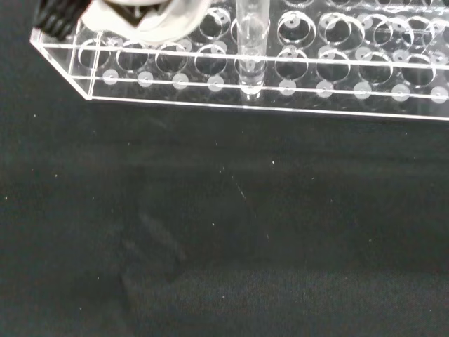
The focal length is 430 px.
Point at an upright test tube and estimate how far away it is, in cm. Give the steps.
Pixel: (250, 42)
Opposite edges: (238, 50), (266, 50)
Span in the image = 266 - 238 = 28 px
Actual span: about 1.5 cm
Depth = focal length * actual span / span in the image = 430 * 1.5 / 28 = 23.0 cm
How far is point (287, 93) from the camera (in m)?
0.285
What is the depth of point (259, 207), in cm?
27.0
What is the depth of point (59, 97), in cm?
29.6
